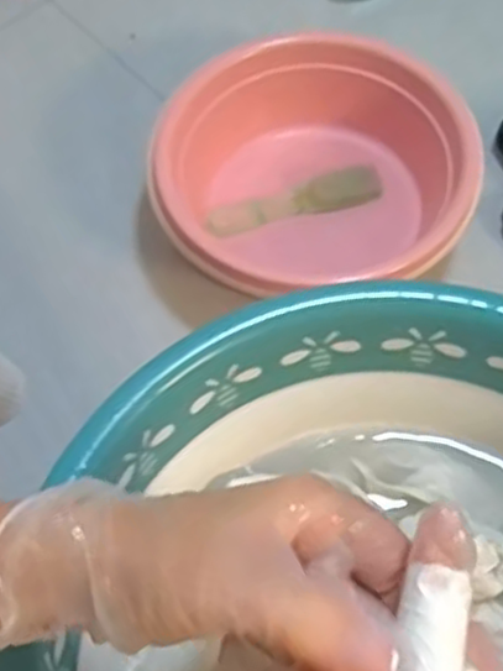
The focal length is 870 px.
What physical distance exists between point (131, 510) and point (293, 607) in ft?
0.23

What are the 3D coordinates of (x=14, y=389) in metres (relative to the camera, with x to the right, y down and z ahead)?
(-0.154, 0.035, 0.563)

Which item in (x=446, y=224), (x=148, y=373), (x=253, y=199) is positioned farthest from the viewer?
(x=253, y=199)

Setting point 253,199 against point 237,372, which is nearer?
point 237,372

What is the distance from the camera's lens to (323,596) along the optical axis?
0.800 feet

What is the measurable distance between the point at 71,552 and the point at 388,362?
0.27 m

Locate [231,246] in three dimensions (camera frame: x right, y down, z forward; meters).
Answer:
(-0.021, -0.095, 0.929)

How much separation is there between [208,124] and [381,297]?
1.586ft

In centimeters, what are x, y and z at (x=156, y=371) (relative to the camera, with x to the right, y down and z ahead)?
(-4.9, 1.8, 45.2)

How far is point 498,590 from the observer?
0.47 metres

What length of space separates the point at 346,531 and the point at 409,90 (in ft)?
2.20

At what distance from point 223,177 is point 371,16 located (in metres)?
0.35

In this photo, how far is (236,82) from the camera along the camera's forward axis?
887mm

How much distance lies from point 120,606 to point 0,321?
2.309ft

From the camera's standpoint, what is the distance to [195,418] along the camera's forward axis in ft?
1.55

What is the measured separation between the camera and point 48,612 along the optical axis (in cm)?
28.1

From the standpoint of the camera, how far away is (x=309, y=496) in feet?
0.95

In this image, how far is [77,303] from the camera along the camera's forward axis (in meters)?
0.94

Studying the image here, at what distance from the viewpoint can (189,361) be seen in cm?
45.6

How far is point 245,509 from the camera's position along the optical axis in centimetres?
28.5

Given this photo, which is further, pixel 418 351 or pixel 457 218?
pixel 457 218

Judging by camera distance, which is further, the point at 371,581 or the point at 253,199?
the point at 253,199

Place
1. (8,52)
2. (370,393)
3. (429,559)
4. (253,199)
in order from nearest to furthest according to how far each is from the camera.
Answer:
(429,559) → (370,393) → (253,199) → (8,52)
